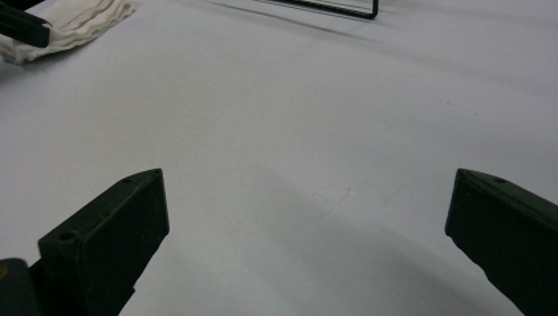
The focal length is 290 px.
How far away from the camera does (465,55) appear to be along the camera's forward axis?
0.608 ft

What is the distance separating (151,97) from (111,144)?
50mm

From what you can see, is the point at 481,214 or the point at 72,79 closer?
the point at 481,214

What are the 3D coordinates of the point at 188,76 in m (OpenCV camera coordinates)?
(-0.076, -0.069, 0.243)

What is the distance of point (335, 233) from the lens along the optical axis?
13.5 centimetres

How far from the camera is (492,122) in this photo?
0.494 ft

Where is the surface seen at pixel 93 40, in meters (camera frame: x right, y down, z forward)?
(-0.218, -0.138, 0.335)

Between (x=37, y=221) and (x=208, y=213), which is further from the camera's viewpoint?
(x=37, y=221)

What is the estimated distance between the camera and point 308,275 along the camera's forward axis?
126mm

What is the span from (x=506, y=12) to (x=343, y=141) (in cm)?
15.8

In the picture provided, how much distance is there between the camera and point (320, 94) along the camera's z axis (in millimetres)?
194

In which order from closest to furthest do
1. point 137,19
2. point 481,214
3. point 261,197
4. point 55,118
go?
1. point 481,214
2. point 261,197
3. point 55,118
4. point 137,19

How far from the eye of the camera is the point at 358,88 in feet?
0.619

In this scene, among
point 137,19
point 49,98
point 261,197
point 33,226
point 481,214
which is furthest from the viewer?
point 137,19

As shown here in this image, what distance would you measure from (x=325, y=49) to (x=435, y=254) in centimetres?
16.4

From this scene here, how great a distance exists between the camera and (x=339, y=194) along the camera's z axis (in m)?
0.146

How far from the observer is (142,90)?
24.6 centimetres

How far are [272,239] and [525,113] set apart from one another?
0.482ft

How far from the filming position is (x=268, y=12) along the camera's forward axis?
27.9cm

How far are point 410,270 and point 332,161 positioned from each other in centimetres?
6.5

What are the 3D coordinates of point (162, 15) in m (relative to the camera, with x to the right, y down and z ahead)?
(-0.136, -0.166, 0.334)

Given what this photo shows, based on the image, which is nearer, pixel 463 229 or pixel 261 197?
pixel 463 229

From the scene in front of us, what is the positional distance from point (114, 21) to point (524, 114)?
16.35 inches
